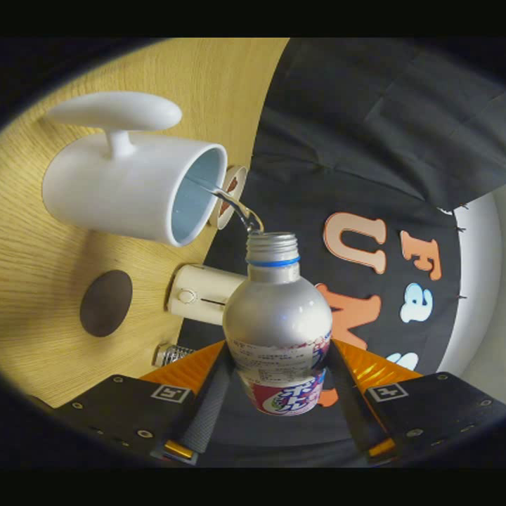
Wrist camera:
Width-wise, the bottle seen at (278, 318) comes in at 2 inches.
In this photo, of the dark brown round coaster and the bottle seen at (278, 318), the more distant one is the dark brown round coaster.
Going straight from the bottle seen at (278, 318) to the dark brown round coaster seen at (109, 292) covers 8 inches.
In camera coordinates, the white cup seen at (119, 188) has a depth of 3 inches.
